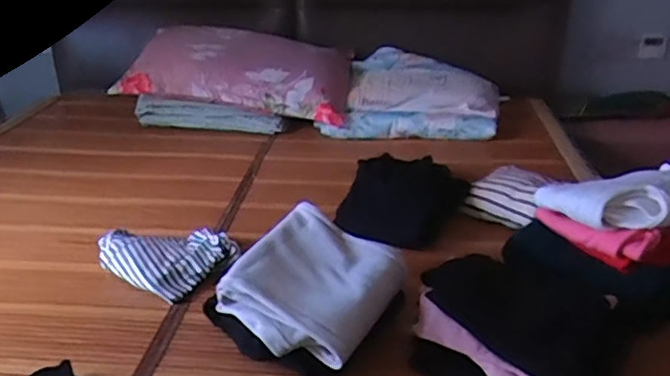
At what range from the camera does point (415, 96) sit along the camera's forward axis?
5.994 feet

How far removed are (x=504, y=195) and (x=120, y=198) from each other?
3.018 feet

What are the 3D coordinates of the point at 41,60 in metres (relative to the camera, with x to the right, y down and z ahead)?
(-1.131, -0.492, 2.302)

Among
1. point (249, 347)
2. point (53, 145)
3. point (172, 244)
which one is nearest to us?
point (249, 347)

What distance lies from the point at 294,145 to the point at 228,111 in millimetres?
242

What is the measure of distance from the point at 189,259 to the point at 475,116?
3.106 feet

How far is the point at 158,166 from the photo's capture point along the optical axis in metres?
1.666

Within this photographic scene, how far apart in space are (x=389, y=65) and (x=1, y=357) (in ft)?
4.688

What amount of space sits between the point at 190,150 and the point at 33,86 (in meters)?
1.004

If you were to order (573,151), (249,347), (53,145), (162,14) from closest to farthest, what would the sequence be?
(249,347), (573,151), (53,145), (162,14)

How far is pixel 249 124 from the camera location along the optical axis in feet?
5.942

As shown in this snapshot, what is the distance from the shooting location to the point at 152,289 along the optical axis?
1103 millimetres

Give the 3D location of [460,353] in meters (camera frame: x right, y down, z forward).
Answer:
(0.186, 0.246, 0.884)

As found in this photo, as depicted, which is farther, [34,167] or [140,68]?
[140,68]

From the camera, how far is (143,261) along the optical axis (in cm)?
116.6

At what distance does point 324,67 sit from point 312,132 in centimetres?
21.6

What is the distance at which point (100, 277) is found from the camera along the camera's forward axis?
3.745ft

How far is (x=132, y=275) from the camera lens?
1.144 metres

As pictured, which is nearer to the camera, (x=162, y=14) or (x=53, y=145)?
(x=53, y=145)

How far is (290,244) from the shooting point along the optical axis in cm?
99.2

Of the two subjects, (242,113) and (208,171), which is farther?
(242,113)

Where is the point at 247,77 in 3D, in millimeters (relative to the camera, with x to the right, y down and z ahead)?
(-263, -333, 1787)

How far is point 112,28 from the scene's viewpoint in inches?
91.01
